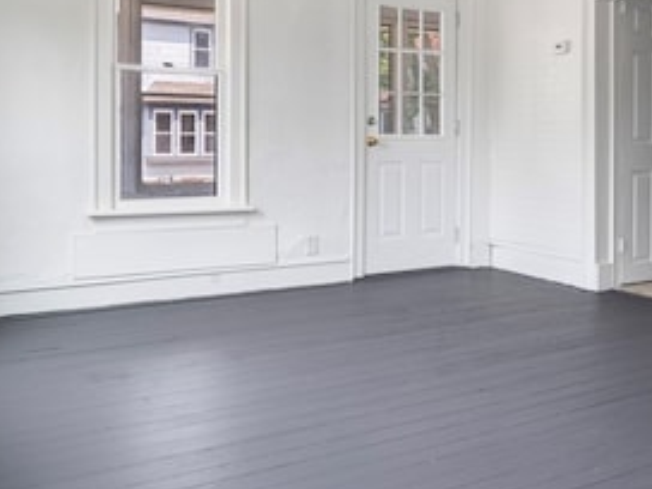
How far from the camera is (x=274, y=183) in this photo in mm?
5052

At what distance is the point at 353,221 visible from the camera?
5.40 m

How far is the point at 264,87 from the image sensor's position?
4.93m

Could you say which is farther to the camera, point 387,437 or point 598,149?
point 598,149

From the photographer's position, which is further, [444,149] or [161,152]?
[444,149]

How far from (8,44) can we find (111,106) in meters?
0.68

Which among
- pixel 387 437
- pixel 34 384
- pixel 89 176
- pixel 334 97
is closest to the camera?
pixel 387 437

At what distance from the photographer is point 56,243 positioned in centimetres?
440

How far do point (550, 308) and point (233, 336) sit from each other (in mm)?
2042

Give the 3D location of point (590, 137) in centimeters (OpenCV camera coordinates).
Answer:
(187, -77, 503)

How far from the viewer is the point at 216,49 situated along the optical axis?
478 cm

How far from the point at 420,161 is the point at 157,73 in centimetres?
220

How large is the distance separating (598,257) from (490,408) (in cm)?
262

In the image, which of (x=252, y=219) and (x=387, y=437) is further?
(x=252, y=219)

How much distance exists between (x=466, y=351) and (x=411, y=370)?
1.45 ft

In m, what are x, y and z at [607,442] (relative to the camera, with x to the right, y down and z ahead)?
(0.98, 0.68, 2.59)

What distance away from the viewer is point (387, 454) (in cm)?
250

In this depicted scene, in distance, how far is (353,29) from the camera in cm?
521

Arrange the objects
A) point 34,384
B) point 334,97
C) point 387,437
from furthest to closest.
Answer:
point 334,97 > point 34,384 > point 387,437

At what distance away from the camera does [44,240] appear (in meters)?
4.36

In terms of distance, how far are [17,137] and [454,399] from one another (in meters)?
2.92

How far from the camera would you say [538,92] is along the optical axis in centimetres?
543

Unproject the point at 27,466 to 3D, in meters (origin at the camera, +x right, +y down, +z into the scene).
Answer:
(-0.96, 0.70, 2.39)
